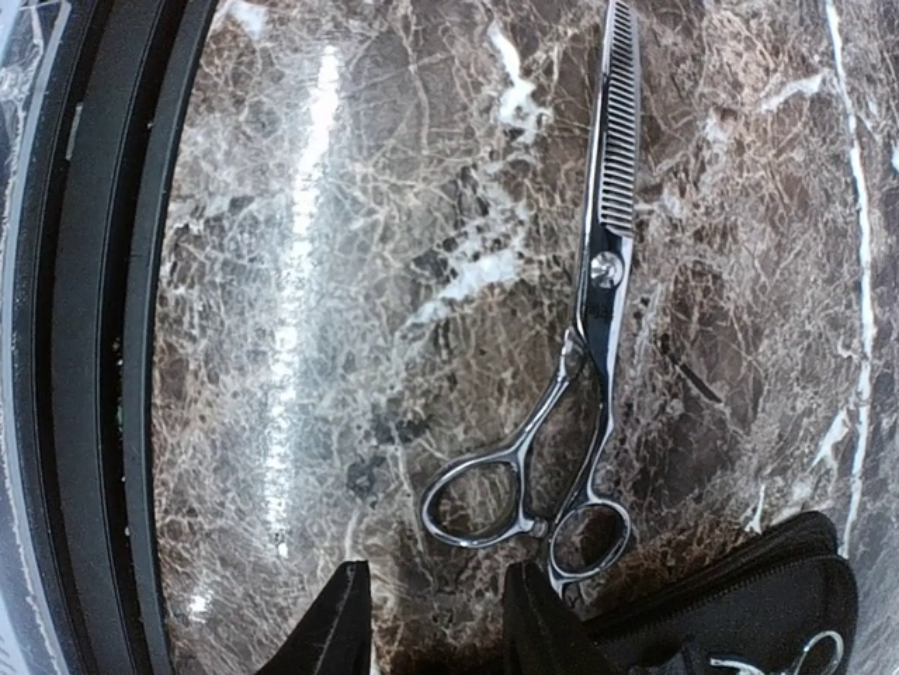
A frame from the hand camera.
- To reach the flat black zipped case at (759, 598) from the image centre, should the gripper move away from or towards the image's right edge?
- Towards
- Suppose a toy car drives from the silver metal thinning scissors at (604, 274) straight to the photo's left side. Does it have to cross the middle of the photo?
- Yes
- Pulling the flat black zipped case at (759, 598) to centre it in the picture: is the trailing edge its left or right side?
- Right
